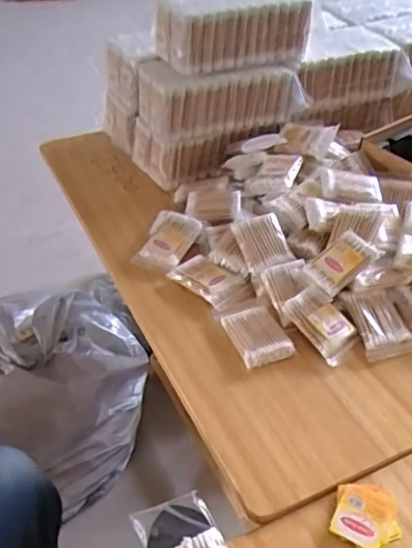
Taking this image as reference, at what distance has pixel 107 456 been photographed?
3.431ft

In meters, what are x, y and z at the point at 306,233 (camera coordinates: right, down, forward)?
(0.129, -0.050, 0.723)

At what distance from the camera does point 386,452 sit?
1.674 ft

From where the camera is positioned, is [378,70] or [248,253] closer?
[248,253]

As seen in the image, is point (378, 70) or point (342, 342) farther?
point (378, 70)

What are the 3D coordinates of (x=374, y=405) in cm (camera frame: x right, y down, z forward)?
(17.1, 13.3, 55.0)

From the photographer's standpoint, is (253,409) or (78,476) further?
(78,476)

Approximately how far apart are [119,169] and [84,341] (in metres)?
0.391

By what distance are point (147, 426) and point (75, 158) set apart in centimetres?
53.6

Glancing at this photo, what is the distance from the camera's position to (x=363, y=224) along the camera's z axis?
69.1 centimetres

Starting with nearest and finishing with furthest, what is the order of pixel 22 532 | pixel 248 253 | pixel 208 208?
pixel 22 532
pixel 248 253
pixel 208 208

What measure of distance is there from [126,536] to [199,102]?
2.538 ft

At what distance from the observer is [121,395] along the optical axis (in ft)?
3.532

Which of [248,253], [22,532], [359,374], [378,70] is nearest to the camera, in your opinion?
[22,532]

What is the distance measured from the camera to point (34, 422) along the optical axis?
927 millimetres

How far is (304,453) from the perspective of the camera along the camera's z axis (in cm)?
50.7

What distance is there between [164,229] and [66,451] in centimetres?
49.1

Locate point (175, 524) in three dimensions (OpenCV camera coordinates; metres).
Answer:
(-0.026, 0.211, 0.455)

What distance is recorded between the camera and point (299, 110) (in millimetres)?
901

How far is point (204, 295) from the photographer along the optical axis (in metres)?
0.679

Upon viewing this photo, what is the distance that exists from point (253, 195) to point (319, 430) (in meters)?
0.381

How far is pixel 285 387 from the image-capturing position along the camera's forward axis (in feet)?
1.889

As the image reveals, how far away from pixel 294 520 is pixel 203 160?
0.598m
